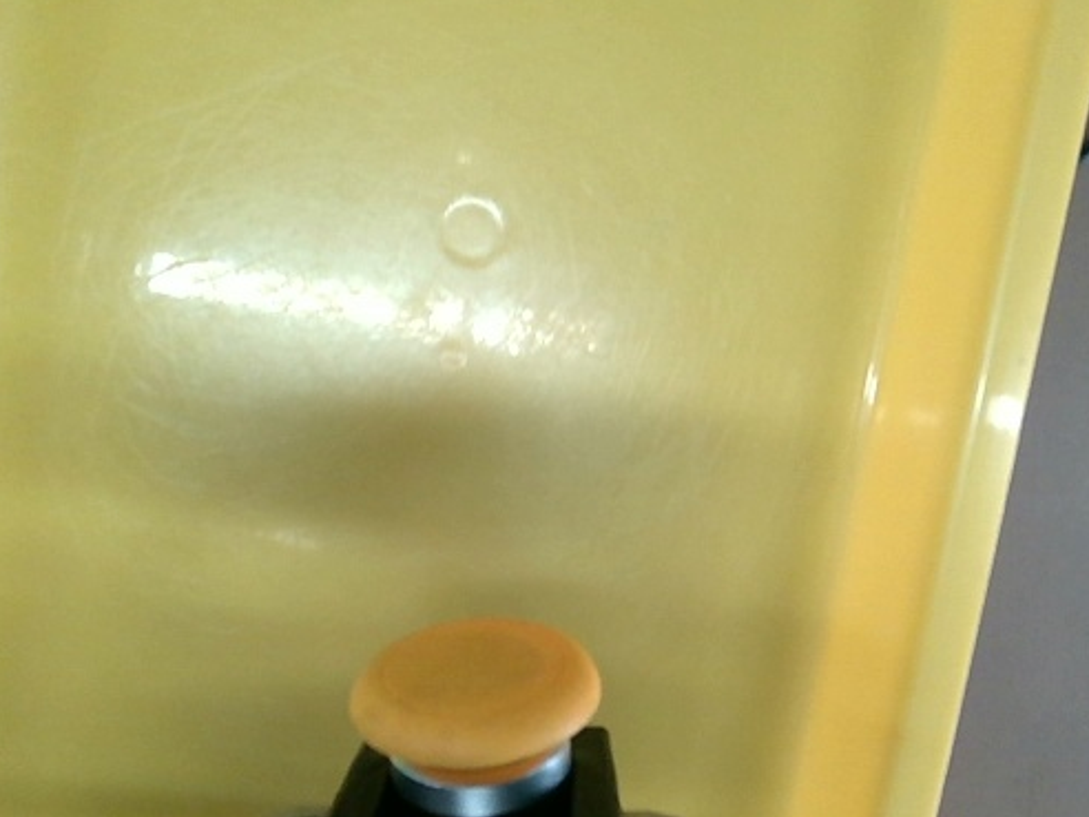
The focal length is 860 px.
> width of the yellow-orange button? I need it in inches. Number only.
1.6
